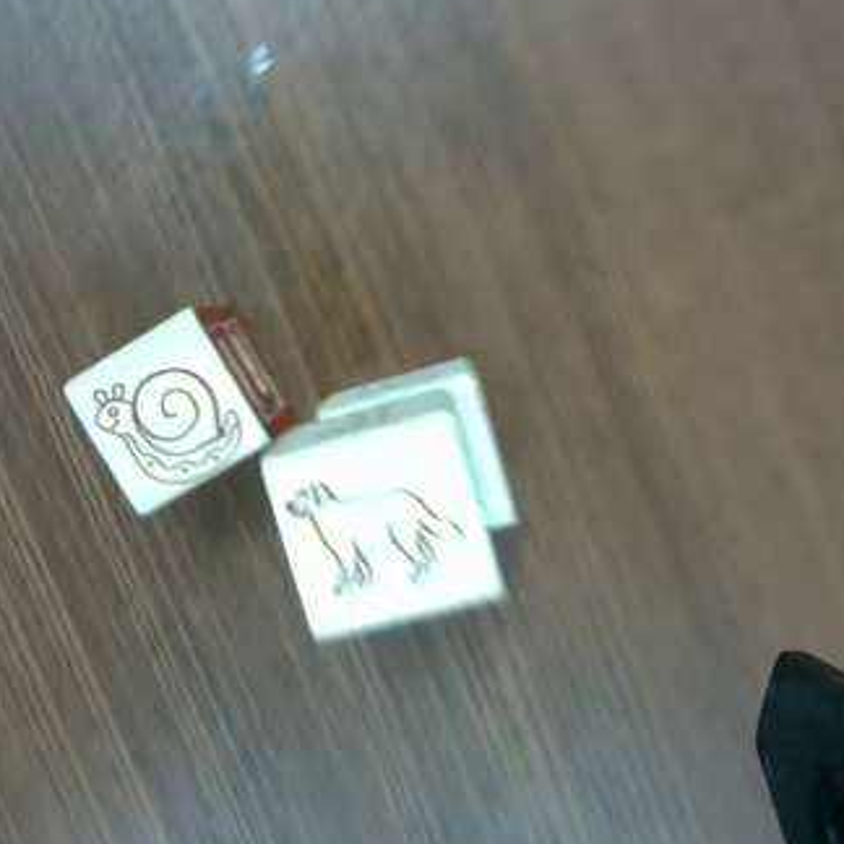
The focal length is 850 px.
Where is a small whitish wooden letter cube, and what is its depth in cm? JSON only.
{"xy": [181, 407], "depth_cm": 16.0}
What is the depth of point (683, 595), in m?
0.187
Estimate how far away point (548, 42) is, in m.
0.175
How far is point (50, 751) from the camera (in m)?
0.205
